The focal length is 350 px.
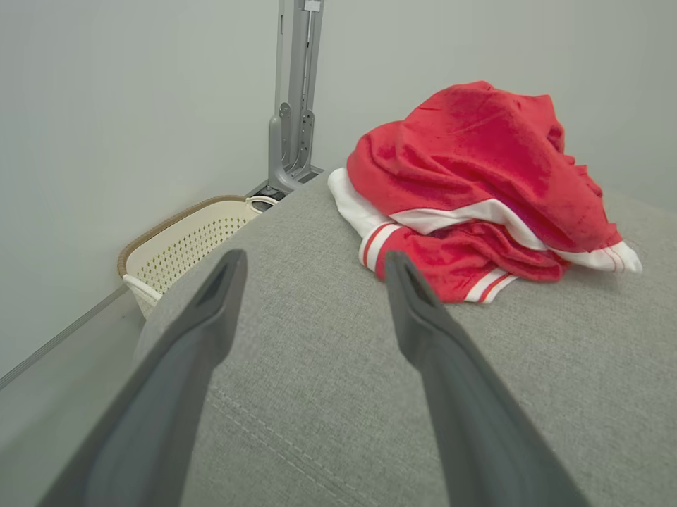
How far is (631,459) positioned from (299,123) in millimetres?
913

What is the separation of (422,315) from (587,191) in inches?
8.77

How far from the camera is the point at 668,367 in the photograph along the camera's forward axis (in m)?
0.229

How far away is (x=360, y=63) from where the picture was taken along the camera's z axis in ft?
2.676

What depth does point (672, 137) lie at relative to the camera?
63.7 cm

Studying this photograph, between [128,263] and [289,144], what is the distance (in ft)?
1.814

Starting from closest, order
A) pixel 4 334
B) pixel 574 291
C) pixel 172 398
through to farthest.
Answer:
pixel 172 398
pixel 574 291
pixel 4 334

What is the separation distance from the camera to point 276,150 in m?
0.864

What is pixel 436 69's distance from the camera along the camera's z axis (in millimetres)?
751

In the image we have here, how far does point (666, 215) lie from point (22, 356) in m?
0.854

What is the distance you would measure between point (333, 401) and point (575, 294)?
0.656 feet

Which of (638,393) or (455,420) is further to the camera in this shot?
(638,393)

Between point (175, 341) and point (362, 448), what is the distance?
0.149m

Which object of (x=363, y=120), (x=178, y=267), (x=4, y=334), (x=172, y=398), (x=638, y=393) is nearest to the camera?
(x=172, y=398)

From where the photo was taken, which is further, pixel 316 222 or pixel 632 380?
pixel 316 222

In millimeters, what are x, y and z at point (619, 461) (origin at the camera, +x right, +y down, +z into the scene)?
(147, 109, 188)

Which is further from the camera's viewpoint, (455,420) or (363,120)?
(363,120)

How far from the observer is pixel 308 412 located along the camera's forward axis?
0.193m

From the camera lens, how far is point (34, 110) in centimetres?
34.7

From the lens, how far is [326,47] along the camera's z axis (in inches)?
32.73

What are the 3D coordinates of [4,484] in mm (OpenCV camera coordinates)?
(-411, 289, 371)

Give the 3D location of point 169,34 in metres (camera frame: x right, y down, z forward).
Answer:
(-0.253, -0.333, 0.475)

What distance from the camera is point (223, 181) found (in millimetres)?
741
